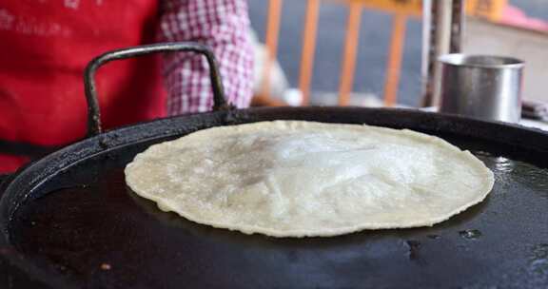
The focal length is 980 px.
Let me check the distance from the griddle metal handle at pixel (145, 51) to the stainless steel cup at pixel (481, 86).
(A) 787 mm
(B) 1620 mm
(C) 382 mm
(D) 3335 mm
(C) 382 mm

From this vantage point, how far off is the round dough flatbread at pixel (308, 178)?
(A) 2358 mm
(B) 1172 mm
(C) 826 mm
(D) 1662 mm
(C) 826 mm

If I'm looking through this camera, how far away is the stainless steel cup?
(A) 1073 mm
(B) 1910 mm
(A) 1073 mm

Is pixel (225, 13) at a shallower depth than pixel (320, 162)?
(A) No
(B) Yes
(A) No

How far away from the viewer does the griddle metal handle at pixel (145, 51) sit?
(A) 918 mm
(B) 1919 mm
(A) 918 mm

